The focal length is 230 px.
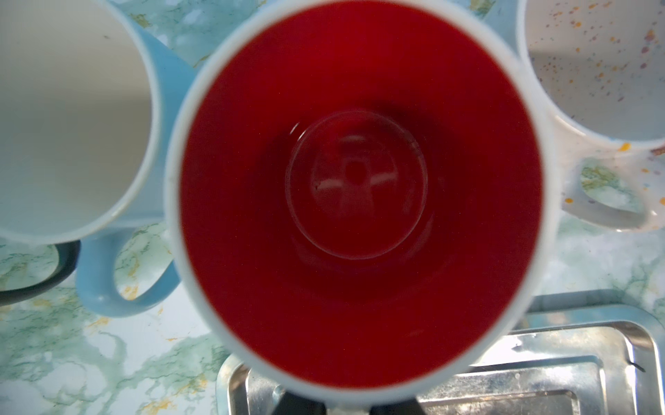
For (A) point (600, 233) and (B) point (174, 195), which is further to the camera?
(A) point (600, 233)

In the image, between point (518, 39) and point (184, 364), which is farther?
point (184, 364)

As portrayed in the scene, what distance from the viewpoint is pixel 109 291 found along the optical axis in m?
0.091

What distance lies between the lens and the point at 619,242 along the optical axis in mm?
185

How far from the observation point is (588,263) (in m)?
0.186

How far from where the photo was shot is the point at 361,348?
0.213 ft

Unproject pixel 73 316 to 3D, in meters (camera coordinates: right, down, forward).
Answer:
(-0.232, 0.099, 0.198)

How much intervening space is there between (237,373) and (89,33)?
21.8 cm

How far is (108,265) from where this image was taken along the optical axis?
0.297 feet

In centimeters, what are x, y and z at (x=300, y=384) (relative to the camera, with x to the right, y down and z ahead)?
(-1.0, 4.0, 5.2)

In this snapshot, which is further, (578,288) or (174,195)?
(578,288)

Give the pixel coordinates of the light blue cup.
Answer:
(72, 114)

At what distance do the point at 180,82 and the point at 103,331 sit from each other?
9.20 inches

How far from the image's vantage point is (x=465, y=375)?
188 millimetres

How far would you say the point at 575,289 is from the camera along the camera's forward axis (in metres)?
0.186

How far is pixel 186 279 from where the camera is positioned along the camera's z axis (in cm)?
5.4

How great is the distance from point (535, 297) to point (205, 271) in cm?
23.5

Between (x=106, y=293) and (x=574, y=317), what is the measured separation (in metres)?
0.286
